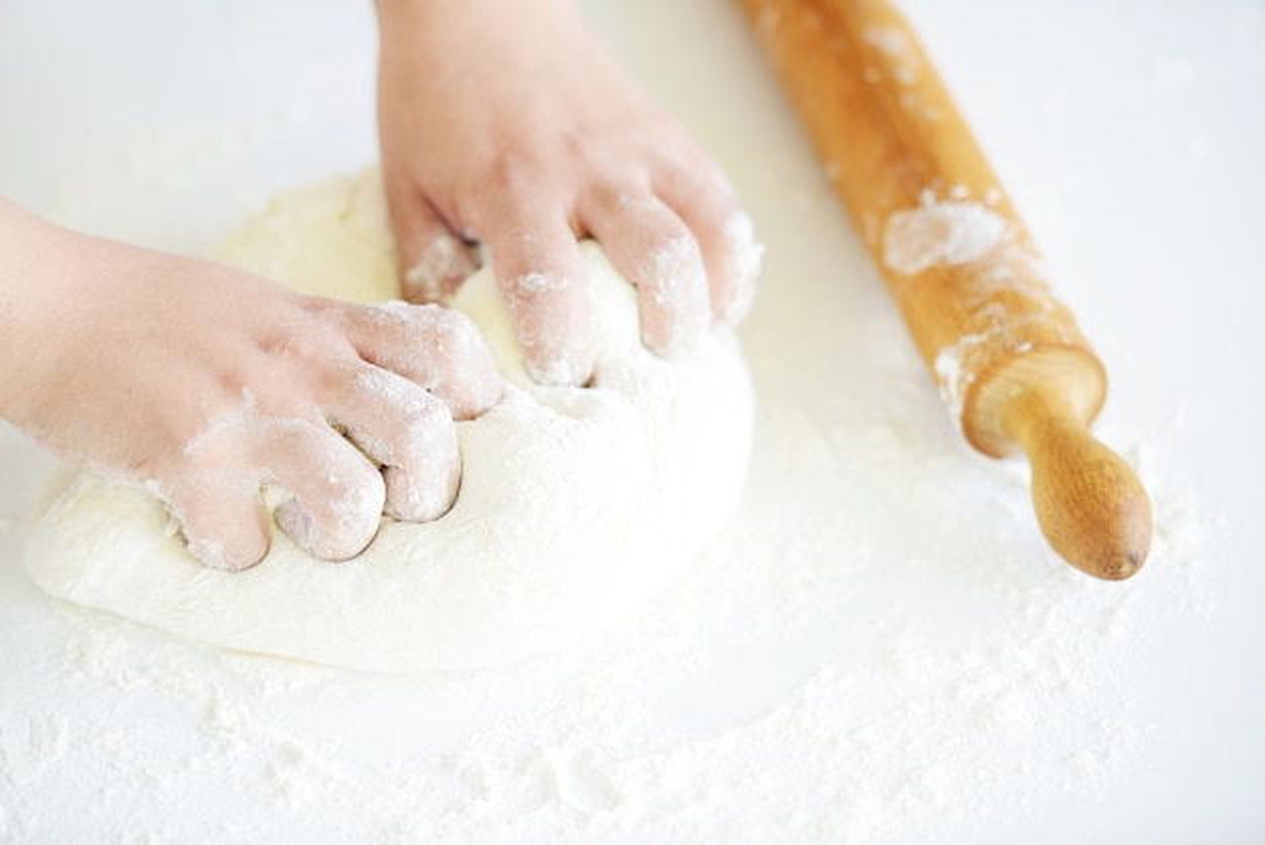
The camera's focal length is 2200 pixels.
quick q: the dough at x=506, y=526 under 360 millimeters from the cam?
No.
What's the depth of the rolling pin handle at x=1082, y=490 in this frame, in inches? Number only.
31.5
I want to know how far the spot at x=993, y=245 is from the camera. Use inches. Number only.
34.5
